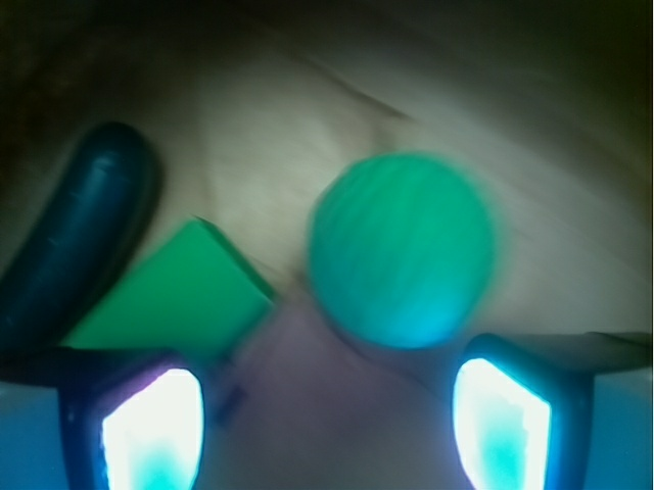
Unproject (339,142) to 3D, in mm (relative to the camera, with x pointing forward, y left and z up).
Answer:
(101, -9, 32)

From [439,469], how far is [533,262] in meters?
0.07

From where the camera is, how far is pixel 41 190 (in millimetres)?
106

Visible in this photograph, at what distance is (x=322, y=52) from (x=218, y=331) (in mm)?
88

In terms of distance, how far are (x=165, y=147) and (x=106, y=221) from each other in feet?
0.10

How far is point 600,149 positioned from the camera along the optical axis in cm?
9.4

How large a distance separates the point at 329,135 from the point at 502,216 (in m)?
0.06

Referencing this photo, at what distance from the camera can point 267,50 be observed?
0.342 ft

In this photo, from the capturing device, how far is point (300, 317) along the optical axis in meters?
0.10

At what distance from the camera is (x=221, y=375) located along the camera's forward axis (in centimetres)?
9.8

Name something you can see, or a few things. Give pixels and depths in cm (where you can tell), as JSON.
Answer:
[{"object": "block", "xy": [174, 296], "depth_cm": 8.5}, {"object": "pickle", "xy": [77, 230], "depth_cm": 8.7}, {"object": "ball", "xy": [402, 247]}]

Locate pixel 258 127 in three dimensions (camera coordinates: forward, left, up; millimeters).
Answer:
(103, 16, 38)

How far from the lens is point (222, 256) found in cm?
8.5

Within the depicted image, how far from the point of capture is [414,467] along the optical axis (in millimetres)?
95

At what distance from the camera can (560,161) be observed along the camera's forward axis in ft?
0.31
